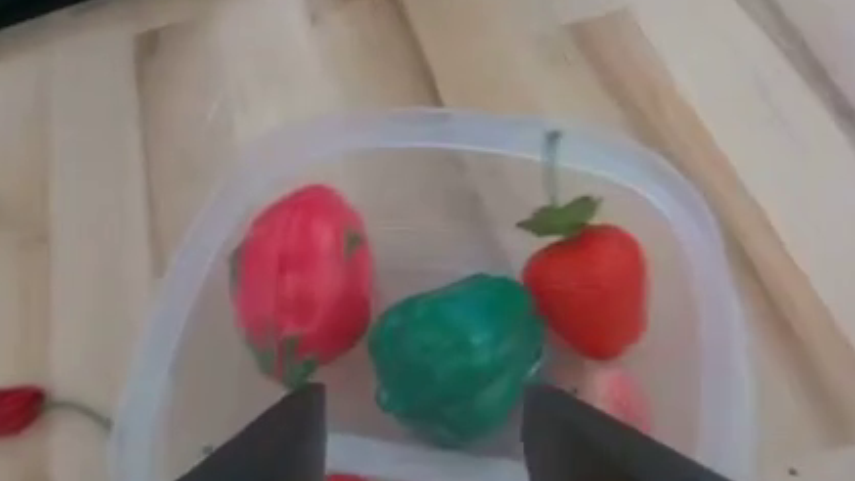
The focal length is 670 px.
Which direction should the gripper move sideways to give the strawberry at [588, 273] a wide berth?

left

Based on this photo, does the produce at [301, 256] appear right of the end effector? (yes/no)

No

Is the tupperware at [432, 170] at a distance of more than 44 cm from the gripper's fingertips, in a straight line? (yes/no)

No

